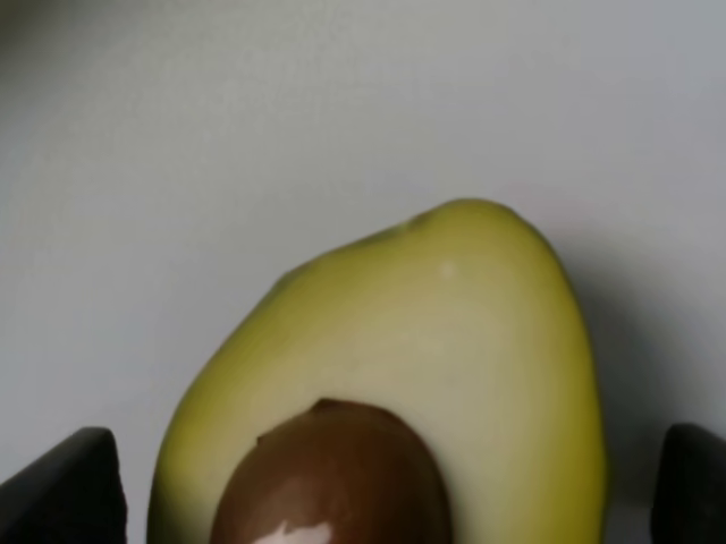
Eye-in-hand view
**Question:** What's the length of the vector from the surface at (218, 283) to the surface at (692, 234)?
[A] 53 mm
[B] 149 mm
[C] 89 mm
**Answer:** [C]

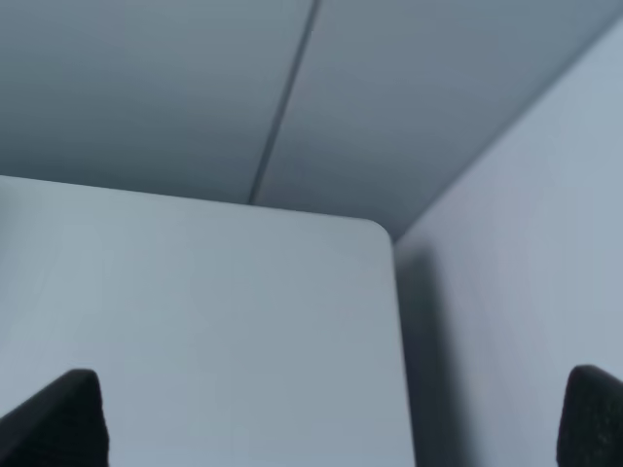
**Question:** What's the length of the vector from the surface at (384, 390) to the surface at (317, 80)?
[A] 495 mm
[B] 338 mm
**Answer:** [B]

